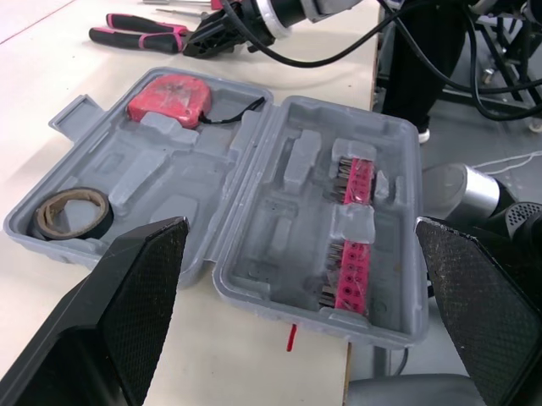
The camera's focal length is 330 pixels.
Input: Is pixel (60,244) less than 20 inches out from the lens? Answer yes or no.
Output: yes
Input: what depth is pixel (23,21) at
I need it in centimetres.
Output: 38.9 centimetres
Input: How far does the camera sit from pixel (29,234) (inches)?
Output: 7.8 inches
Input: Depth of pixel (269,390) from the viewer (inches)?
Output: 6.6 inches
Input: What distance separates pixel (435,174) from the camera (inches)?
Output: 15.3 inches
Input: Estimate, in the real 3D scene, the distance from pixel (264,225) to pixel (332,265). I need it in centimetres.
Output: 5.1 centimetres
